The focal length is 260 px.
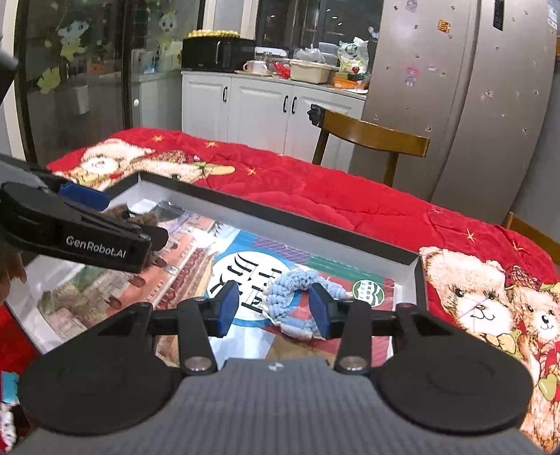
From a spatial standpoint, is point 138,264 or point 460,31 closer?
point 138,264

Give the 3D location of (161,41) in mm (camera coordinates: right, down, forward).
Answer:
(-876, -1371, 1458)

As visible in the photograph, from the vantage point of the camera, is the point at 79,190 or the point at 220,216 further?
the point at 220,216

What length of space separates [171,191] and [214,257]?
0.332ft

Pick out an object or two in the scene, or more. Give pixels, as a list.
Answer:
- blue crocheted hair ring (297, 300)

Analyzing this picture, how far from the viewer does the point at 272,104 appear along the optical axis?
1567 mm

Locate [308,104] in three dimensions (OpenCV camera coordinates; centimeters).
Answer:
(17.3, -75.1, 148.9)

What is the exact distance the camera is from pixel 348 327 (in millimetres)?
76

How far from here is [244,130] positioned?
1732 mm

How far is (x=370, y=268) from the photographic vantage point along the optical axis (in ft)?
0.769

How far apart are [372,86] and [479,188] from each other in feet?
2.336

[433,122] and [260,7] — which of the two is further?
[260,7]

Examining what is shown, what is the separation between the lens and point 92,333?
0.059 meters

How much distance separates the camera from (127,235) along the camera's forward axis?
0.394 ft

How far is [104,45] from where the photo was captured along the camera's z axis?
106.3 cm

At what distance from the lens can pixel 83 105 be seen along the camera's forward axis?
116.0cm

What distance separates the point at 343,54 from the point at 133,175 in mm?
1698

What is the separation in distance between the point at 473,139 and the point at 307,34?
1.485 meters
